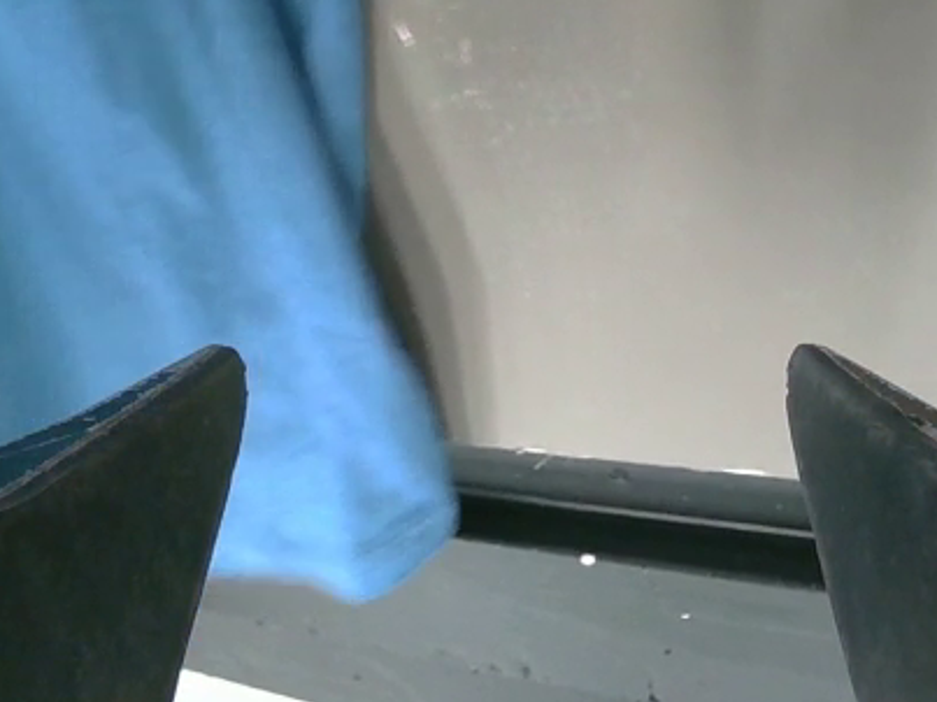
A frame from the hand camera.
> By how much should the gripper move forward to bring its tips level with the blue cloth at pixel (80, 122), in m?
0.087m.
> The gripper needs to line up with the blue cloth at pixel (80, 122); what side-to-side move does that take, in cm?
Left 10.9cm.
